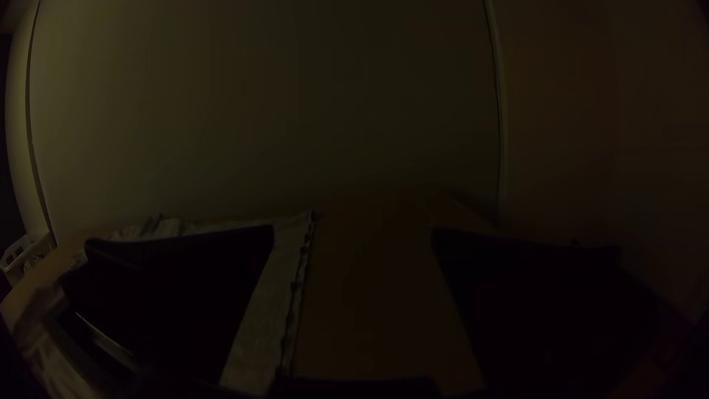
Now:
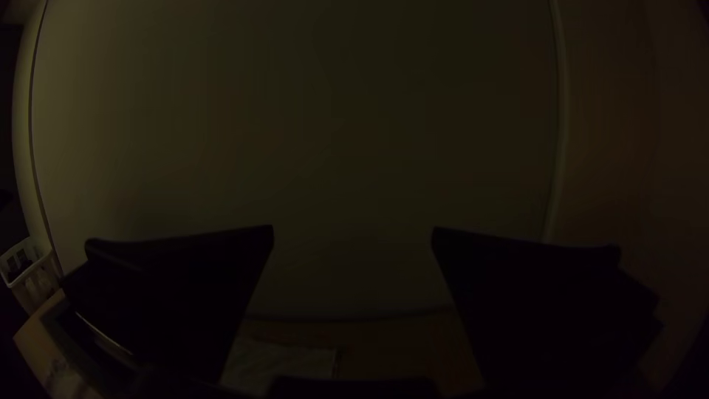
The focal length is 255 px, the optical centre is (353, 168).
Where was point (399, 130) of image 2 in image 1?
[345, 29]
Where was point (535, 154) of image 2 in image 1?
[469, 46]
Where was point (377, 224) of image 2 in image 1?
[338, 102]
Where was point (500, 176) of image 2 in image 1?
[439, 62]
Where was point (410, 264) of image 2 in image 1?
[374, 140]
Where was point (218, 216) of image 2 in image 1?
[208, 116]
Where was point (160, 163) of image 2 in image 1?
[160, 85]
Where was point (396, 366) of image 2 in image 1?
[372, 219]
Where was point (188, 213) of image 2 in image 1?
[182, 121]
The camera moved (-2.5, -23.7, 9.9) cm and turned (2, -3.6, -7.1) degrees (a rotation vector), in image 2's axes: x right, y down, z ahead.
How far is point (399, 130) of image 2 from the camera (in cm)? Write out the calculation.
Same point in image 1: (345, 29)
Lens distortion: too large to triangulate
Estimated depth ≈ 43.9 cm
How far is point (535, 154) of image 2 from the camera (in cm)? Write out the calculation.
Same point in image 1: (469, 46)
Lens distortion: too large to triangulate
Estimated depth ≈ 47.2 cm
